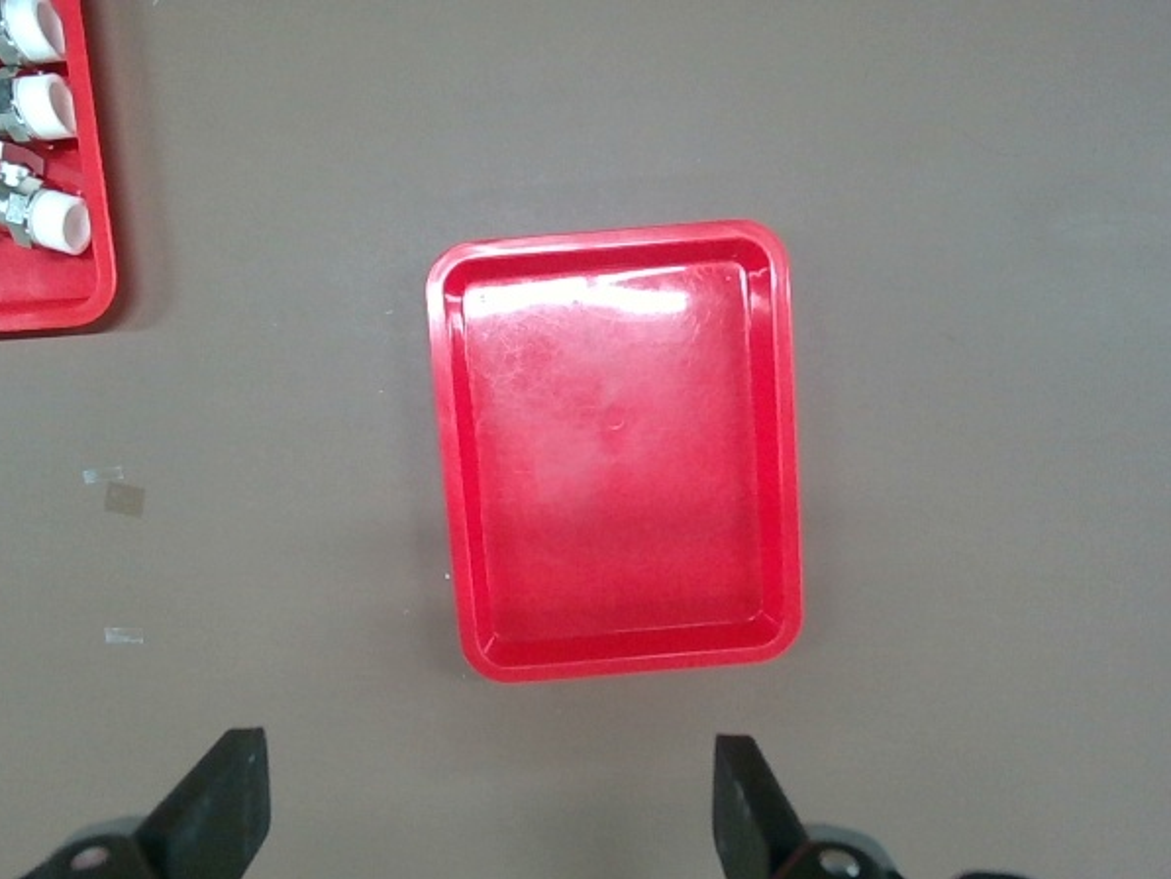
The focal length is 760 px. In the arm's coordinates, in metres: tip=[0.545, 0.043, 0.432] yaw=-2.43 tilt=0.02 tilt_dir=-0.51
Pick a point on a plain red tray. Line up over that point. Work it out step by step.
Plain red tray: at (614, 363)
Going straight down, the gripper lands at: (533, 497)
Offset right in the picture ≈ 0.064 m
Offset up in the picture ≈ 0.102 m
Picture right, in the arm's axes = (cos(yaw), sin(yaw)) = (cos(-2.43), sin(-2.43)) = (-0.757, -0.653)
Picture up, in the arm's axes = (-sin(yaw), cos(yaw)) = (0.653, -0.757)
Move = offset right * picture right + offset up * picture up = 0.064 * (-0.757, -0.653) + 0.102 * (0.653, -0.757) = (0.018, -0.119) m
Target = tip + move = (0.545, 0.043) + (0.018, -0.119) = (0.563, -0.076) m
Distance to move = sqrt(0.018^2 + (-0.119)^2) = 0.120 m
Lined up before the move (within 0.02 m)? 0.120 >= 0.02, so no
